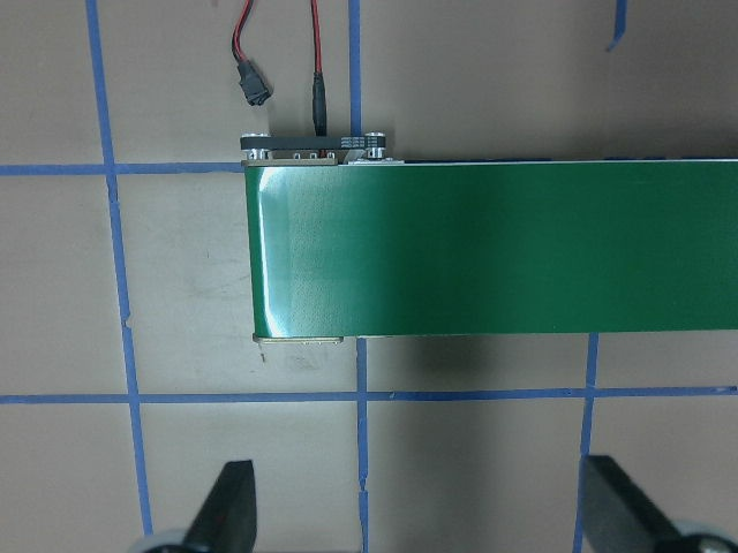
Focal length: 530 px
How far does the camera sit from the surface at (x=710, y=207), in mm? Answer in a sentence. The surface at (x=710, y=207) is at a depth of 456 mm.
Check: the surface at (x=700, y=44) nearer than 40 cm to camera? Nope
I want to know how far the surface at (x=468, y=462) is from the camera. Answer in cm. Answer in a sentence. Seen from the camera, the surface at (x=468, y=462) lies at a depth of 58 cm.
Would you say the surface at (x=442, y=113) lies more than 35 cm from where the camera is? Yep
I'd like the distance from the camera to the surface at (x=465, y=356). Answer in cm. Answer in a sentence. The camera sees the surface at (x=465, y=356) at a depth of 56 cm.
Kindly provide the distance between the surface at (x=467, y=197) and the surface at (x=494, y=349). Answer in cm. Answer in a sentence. The segment joining the surface at (x=467, y=197) and the surface at (x=494, y=349) has a length of 18 cm.
